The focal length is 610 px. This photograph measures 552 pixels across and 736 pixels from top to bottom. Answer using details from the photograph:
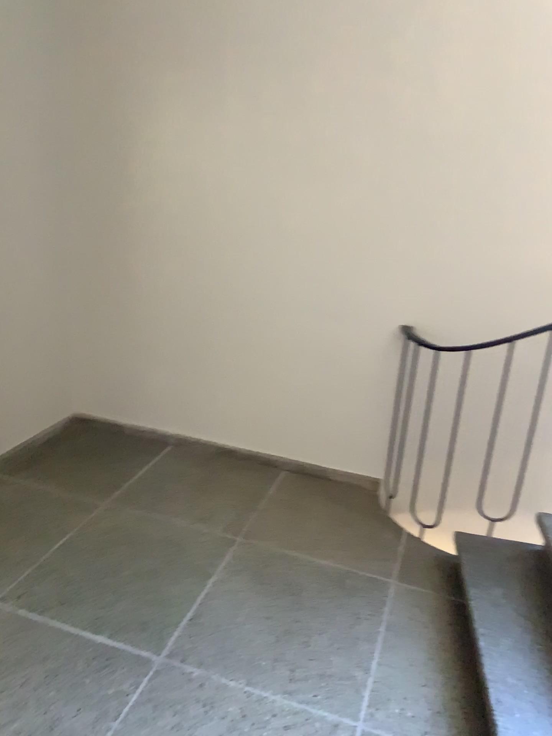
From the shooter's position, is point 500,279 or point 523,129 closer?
point 523,129

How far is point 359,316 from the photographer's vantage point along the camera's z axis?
2.98 metres

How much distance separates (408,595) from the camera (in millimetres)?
2416

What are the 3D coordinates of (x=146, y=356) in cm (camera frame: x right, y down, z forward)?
(-72, -2, 341)

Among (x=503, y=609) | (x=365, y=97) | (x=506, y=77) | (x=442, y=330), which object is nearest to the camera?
(x=503, y=609)

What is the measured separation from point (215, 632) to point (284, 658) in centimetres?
26

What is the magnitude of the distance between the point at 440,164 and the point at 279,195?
75 centimetres

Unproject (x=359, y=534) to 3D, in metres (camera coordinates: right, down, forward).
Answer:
(0.39, 0.80, 2.79)

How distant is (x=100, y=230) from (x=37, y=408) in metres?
1.03

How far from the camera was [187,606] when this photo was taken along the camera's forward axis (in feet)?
7.41

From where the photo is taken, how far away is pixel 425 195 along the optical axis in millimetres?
2725

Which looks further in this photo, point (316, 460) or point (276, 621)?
point (316, 460)

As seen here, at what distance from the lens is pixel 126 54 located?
9.72 ft

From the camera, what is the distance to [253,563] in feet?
8.30

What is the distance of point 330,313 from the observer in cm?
302

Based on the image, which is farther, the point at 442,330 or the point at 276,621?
the point at 442,330

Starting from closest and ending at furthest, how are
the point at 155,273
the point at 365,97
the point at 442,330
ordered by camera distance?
the point at 365,97
the point at 442,330
the point at 155,273

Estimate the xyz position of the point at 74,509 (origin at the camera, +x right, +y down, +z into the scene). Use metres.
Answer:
(-0.91, 0.68, 2.79)

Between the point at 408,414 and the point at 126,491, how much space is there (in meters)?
1.43

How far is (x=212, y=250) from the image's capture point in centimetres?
311

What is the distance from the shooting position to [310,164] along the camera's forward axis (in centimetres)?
284

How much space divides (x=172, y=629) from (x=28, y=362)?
168cm

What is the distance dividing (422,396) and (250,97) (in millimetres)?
1635
